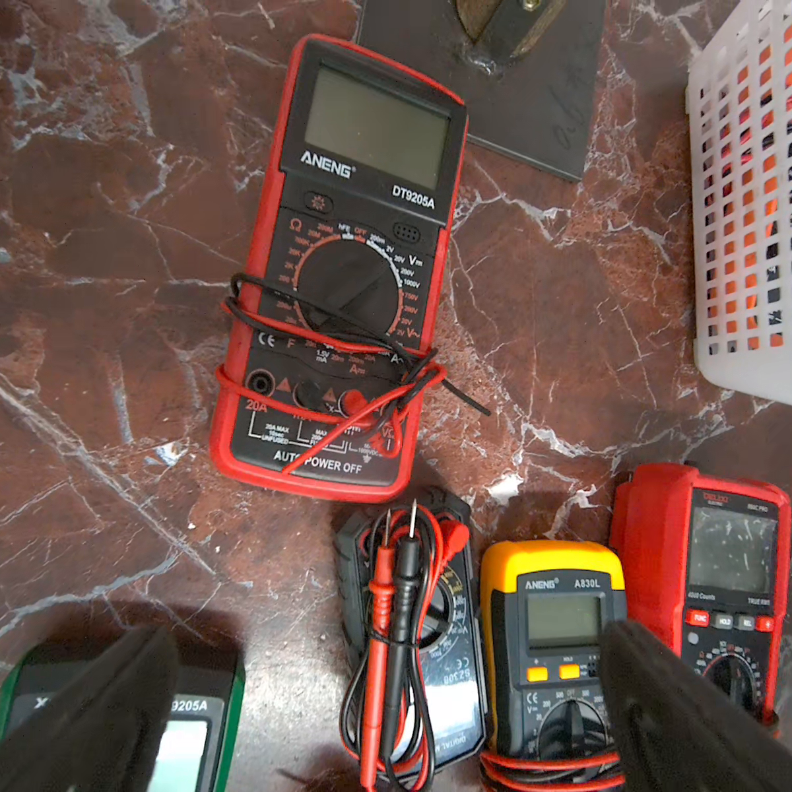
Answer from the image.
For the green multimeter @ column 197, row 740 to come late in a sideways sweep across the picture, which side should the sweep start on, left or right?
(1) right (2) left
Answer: (1) right
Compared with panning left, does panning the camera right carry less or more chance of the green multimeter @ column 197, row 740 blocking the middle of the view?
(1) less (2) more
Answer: (1) less
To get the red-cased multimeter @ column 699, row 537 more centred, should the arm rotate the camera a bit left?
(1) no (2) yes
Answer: (1) no
